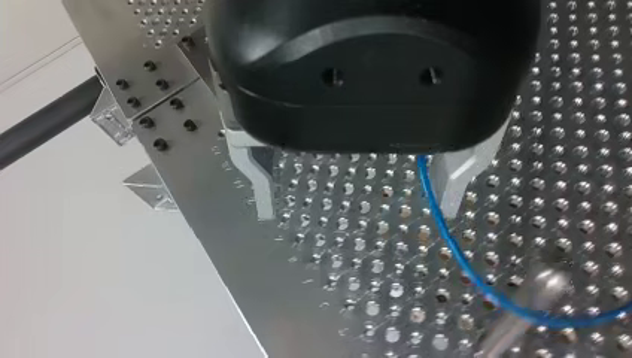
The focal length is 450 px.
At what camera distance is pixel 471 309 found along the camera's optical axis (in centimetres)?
27.8

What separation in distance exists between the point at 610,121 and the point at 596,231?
86mm

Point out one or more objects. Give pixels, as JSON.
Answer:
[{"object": "blue cable", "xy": [453, 248]}]

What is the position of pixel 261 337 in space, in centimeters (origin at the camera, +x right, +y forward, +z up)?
(-3.9, 29.4, -9.4)

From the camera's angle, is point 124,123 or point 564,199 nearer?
point 564,199

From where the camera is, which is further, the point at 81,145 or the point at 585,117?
the point at 81,145

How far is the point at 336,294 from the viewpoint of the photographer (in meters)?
0.298

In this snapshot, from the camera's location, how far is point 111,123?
0.450m

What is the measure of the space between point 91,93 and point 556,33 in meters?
0.442

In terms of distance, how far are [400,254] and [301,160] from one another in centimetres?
10.7

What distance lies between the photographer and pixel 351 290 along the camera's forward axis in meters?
0.300

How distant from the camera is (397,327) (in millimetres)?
281

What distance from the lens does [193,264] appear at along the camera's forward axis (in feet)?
1.237

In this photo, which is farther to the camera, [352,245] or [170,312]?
[170,312]

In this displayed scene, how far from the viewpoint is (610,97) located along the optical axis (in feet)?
1.068

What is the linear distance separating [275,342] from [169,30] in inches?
12.84

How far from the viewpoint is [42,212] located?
0.432 metres

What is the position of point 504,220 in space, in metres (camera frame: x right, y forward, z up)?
(0.121, 0.300, -0.018)
